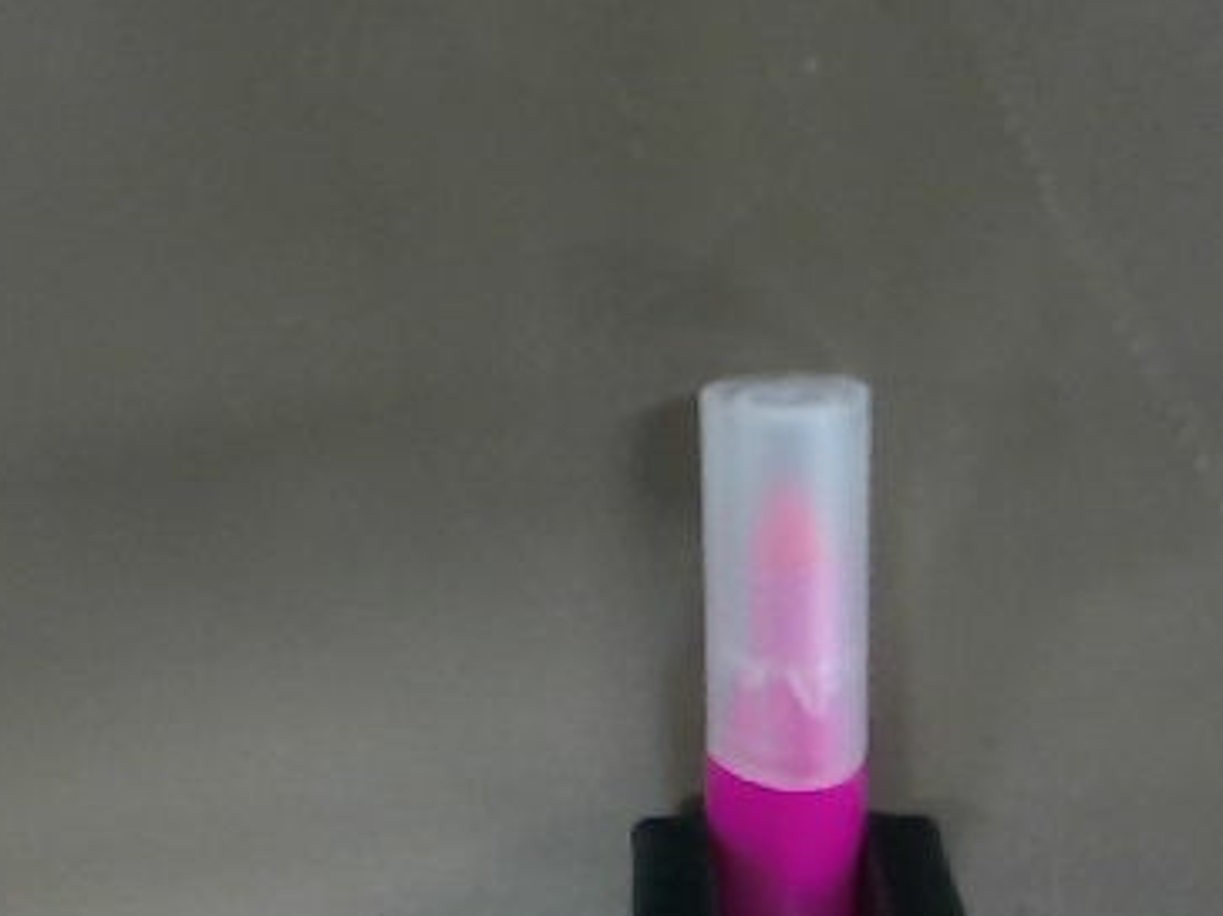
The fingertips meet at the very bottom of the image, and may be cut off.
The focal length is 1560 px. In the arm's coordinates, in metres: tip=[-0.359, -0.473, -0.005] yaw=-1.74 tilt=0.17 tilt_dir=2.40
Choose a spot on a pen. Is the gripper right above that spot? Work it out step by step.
Pen: at (783, 439)
Going straight down, the gripper lands at: (783, 911)
Gap right in the picture ≈ 0.000 m
Gap up in the picture ≈ 0.055 m
Picture right, in the arm's axes = (cos(yaw), sin(yaw)) = (cos(-1.74), sin(-1.74)) = (-0.168, -0.986)
Picture up, in the arm's axes = (-sin(yaw), cos(yaw)) = (0.986, -0.168)
Move = gap right * picture right + gap up * picture up = 0.000 * (-0.168, -0.986) + 0.055 * (0.986, -0.168) = (0.054, -0.009) m
New position = tip + move = (-0.359, -0.473) + (0.054, -0.009) = (-0.305, -0.482) m
Distance to move = sqrt(0.054^2 + (-0.009)^2) = 0.055 m
Lined up (within 0.02 m)? 0.055 >= 0.02, so no
